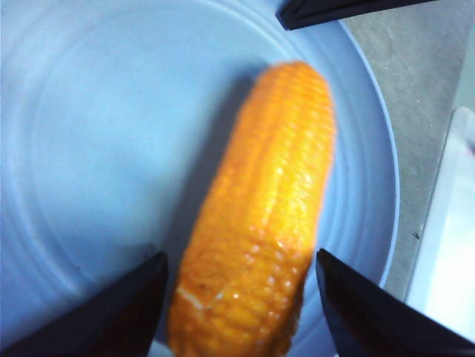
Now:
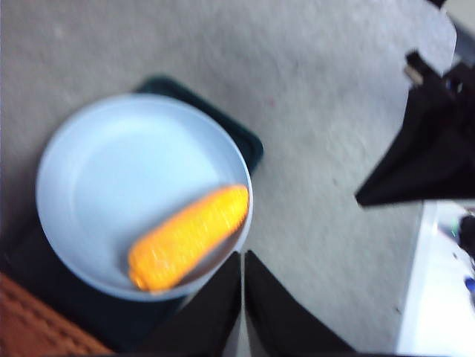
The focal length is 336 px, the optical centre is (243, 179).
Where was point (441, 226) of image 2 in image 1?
[469, 143]
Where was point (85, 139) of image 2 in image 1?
out of view
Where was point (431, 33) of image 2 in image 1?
out of view
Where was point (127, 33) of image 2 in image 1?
out of view
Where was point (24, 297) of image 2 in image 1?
out of view
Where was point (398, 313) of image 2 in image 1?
[418, 241]
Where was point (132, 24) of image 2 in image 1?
out of view
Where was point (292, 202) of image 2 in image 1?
hidden
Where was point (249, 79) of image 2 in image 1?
out of view
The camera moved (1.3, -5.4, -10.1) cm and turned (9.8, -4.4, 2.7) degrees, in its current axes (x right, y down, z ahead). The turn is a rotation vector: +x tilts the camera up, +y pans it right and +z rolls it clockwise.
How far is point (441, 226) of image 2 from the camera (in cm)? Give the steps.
Match in image 1: (469, 143)
Lens distortion: small
Without the rotation = (469, 143) rotated by (-9.8, 4.4, -2.7) degrees = (506, 188)
Parallax in x = 506 − 441 = 65 px
Pixels from centre = 506 − 243 = 263 px
Depth = (focal length × move right − pixels from centre × move ahead) / parallax = (336 × 1.3 − 263 × (-10.1)) / 65 = (436.8 − (-2656.3)) / 65 = 3093.1 / 65 = 47.6 cm
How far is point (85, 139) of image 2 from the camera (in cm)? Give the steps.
Match in image 1: out of view, so can't triangulate
Depth ≈ 33.9 cm
